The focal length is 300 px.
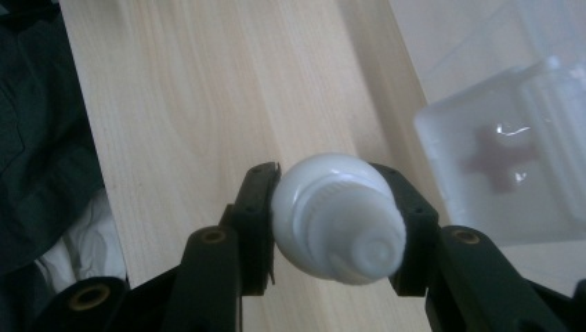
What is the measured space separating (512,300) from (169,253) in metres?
0.179

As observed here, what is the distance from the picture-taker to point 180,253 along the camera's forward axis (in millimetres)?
186

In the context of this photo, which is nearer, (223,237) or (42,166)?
(223,237)

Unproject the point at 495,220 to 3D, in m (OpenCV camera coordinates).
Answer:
(0.089, 0.024, 0.131)

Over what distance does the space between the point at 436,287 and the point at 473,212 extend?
0.270 ft

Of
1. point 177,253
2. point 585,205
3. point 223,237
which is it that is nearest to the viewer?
point 223,237

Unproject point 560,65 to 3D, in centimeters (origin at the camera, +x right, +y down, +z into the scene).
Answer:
(9.0, -3.4, 10.1)

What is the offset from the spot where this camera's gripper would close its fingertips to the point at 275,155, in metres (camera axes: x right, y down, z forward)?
(-0.020, -0.013, 0.081)

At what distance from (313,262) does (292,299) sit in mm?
130

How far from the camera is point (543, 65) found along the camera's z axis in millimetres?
103

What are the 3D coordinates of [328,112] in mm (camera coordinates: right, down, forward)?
(23, -35, 197)

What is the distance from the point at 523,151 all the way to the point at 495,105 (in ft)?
0.069

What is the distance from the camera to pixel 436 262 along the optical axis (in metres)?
0.072

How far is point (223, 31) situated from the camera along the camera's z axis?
0.654 ft

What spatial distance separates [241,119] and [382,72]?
0.324 feet

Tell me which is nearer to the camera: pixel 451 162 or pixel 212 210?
pixel 451 162

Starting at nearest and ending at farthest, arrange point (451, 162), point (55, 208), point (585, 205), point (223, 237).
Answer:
point (223, 237) → point (585, 205) → point (451, 162) → point (55, 208)

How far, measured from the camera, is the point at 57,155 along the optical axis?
0.237m

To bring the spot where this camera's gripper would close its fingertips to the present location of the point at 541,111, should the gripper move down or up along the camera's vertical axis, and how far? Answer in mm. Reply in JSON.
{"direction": "up", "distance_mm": 26}

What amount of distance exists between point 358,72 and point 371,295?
5.67 inches

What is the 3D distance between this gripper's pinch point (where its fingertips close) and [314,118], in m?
0.092

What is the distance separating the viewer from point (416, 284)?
7.7 centimetres

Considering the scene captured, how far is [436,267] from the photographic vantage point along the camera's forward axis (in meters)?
0.072

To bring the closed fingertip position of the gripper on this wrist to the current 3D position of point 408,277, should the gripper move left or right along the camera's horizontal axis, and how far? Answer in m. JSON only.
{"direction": "right", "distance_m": 0.021}

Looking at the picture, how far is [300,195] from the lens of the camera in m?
0.078

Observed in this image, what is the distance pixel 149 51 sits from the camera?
196mm
